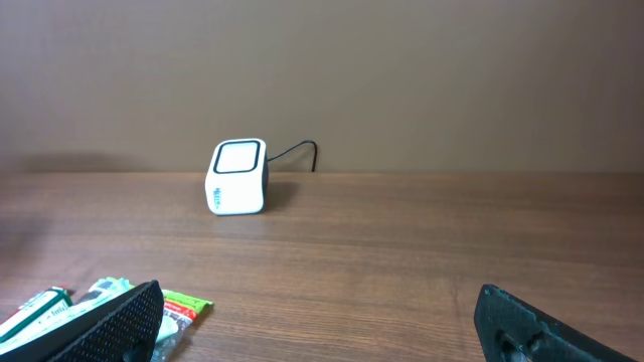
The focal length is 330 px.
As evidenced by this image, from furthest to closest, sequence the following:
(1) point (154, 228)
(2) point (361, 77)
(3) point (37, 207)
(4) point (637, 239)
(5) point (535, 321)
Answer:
(3) point (37, 207)
(2) point (361, 77)
(1) point (154, 228)
(4) point (637, 239)
(5) point (535, 321)

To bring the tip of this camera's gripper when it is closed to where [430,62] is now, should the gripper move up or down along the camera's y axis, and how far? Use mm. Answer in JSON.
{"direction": "up", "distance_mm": 224}

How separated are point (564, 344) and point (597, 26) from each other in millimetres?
591

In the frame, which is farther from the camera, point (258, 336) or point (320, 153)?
point (320, 153)

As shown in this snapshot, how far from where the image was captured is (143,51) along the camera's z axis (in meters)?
0.601

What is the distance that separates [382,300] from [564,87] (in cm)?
45.1

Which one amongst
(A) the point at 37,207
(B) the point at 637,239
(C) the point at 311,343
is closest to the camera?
(C) the point at 311,343

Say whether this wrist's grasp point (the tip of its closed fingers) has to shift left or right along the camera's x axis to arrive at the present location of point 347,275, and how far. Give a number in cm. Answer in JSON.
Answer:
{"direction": "right", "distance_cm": 3.3}

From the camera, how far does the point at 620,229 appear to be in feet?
1.349

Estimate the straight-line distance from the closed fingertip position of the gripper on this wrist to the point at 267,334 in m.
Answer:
0.244

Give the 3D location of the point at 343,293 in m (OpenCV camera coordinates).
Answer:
(0.026, 0.121, 0.348)

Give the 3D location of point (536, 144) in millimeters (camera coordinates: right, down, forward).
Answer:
(372, -61, 554)

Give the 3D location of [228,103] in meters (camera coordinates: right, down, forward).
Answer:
(-0.171, -0.145, 0.618)

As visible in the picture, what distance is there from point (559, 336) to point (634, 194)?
599mm

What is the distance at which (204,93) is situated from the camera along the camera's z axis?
24.28 inches

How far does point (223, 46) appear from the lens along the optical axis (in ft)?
1.873

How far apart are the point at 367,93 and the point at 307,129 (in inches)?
5.09

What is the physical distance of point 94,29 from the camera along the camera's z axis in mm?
598

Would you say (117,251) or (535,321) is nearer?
(535,321)

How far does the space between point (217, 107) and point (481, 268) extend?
1.694 feet

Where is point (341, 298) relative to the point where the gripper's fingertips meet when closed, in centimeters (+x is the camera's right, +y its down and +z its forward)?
(2.4, 9.0, 24.8)

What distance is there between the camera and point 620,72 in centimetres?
48.6

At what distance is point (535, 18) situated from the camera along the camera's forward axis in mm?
473

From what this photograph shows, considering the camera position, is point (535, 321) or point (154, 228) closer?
point (535, 321)

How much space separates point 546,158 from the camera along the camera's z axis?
22.11 inches

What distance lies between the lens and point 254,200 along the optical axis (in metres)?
0.504

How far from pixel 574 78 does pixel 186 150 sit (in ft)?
2.301
